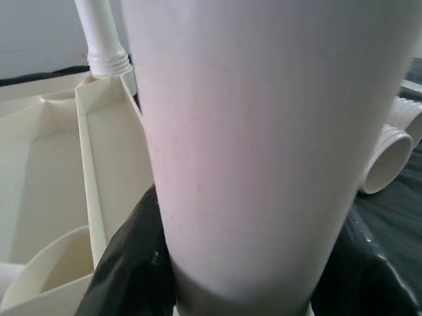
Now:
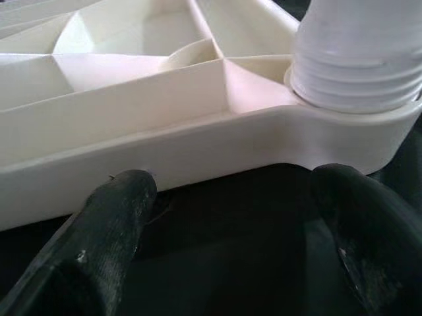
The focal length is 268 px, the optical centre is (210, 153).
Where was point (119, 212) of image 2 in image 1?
on the gripper
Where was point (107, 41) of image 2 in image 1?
out of view
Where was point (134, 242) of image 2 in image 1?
on the gripper
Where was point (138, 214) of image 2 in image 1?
on the gripper
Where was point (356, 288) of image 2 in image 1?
on the gripper
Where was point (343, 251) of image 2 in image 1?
on the gripper
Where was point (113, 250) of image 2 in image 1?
on the gripper
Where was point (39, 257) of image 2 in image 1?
on the gripper
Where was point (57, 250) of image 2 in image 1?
on the gripper
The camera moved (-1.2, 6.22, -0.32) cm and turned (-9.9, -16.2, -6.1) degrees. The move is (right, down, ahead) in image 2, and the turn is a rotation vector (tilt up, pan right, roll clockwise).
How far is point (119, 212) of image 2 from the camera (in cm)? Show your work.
In image 1: it moves with the camera, so can't triangulate
Depth ≈ 7.0 cm
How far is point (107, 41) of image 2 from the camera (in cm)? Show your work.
In image 1: out of view, so can't triangulate
Depth ≈ 25.5 cm
